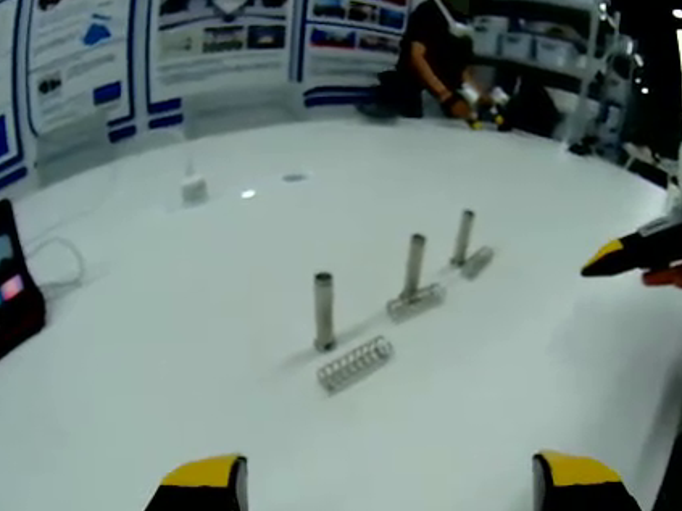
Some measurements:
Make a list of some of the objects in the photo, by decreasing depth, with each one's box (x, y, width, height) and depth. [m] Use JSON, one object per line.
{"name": "white storage bin", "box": [472, 26, 29, 30], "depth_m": 2.130}
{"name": "small white box", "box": [474, 16, 35, 16], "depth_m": 2.091}
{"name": "white storage bin", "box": [500, 32, 34, 31], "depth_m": 1.989}
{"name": "white storage bin", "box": [535, 37, 41, 32], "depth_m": 1.796}
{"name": "metal cylinder", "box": [451, 210, 25, 58], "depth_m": 0.337}
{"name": "metal spring", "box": [387, 284, 58, 38], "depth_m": 0.285}
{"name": "metal cylinder", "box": [401, 234, 25, 66], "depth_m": 0.258}
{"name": "metal spring", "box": [318, 335, 75, 58], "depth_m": 0.229}
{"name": "metal cylinder", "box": [314, 272, 21, 79], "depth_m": 0.227}

